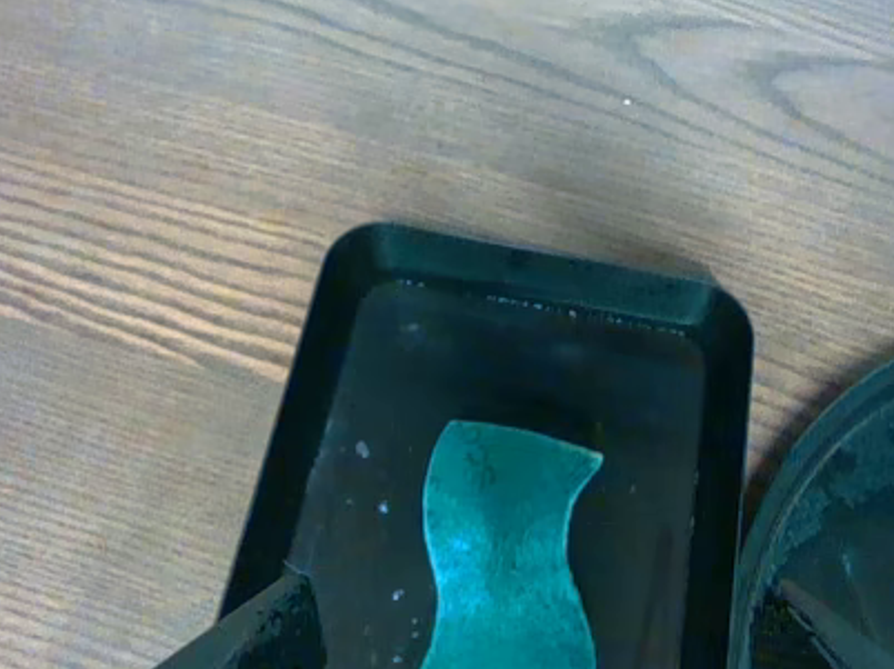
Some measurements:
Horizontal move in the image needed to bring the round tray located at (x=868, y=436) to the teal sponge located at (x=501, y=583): left.
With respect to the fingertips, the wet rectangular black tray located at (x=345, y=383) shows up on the left side of the frame.
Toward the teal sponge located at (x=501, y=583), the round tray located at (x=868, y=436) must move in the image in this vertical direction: down.
